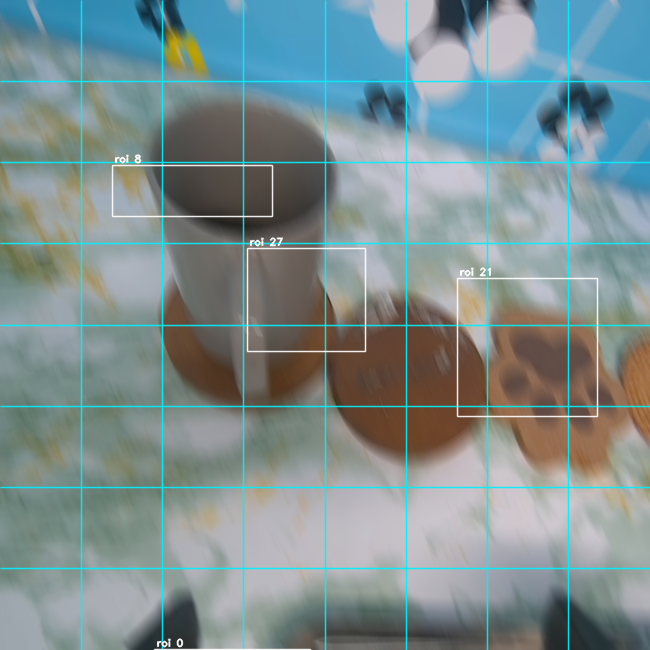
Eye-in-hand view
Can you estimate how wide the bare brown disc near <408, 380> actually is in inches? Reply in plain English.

The width across the bare brown disc near <408, 380> works out to 4.2in.

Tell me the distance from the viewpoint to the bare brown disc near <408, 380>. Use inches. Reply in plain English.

In camera coordinates, the bare brown disc near <408, 380> has a depth of 11.6in.

